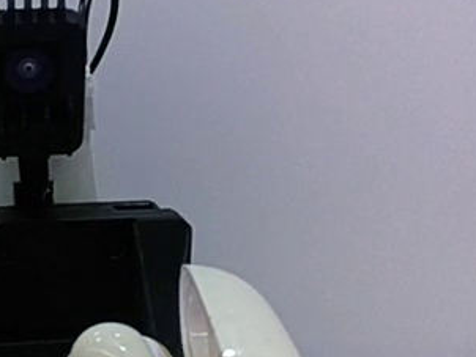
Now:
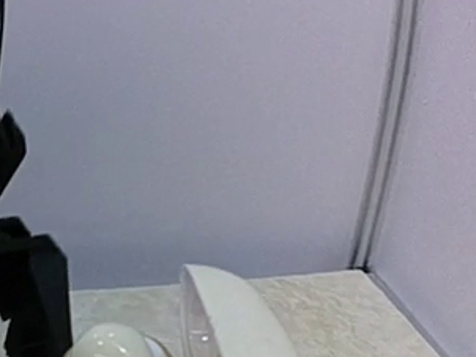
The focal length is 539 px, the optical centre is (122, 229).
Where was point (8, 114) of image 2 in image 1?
moved
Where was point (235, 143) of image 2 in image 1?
[378, 269]
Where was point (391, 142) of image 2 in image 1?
out of view
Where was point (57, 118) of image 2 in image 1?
[205, 235]
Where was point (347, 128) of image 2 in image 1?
out of view
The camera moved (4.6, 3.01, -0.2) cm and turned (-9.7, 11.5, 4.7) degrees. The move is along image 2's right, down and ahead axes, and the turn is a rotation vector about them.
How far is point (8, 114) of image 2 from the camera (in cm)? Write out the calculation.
Match in image 1: it moved, so can't triangulate
Depth ≈ 18.3 cm
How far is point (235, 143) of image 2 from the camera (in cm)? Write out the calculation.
Match in image 1: (378, 269)
Lens distortion: too large to triangulate
Depth ≈ 70.1 cm
